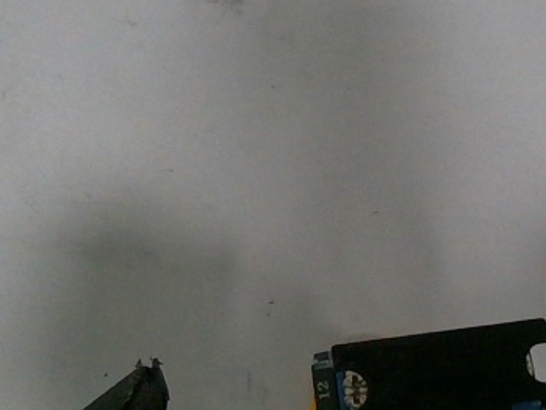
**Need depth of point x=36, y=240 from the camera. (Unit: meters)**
Approximately 0.171 meters.

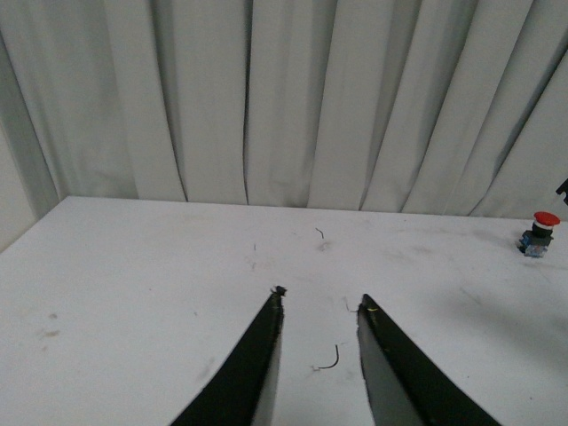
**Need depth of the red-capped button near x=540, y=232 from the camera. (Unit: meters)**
Approximately 0.599 meters.

